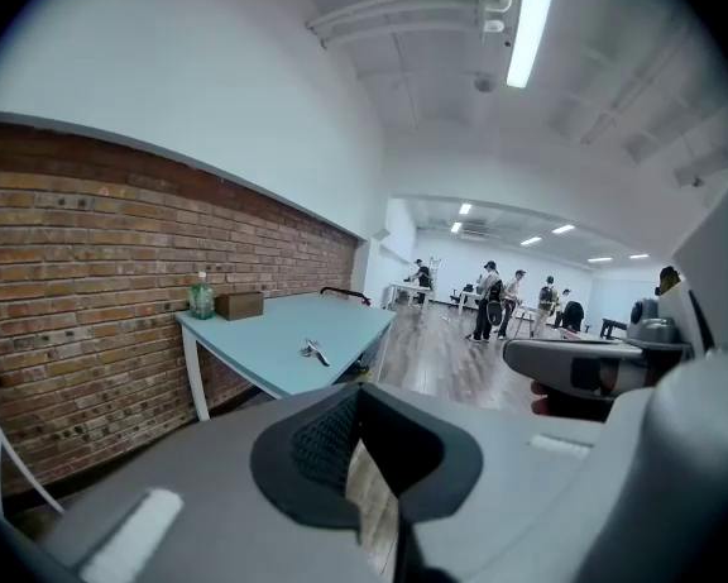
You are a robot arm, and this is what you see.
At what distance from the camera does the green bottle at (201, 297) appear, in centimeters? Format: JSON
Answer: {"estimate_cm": 62.9}
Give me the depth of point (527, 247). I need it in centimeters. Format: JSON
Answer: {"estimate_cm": 497.6}
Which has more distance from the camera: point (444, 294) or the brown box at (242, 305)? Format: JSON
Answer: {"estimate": "point (444, 294)"}
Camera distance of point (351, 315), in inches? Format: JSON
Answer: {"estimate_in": 46.8}
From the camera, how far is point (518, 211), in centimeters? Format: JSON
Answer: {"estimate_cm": 193.5}
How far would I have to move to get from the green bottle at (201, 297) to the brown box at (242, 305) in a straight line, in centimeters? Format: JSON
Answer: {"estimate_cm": 17.8}
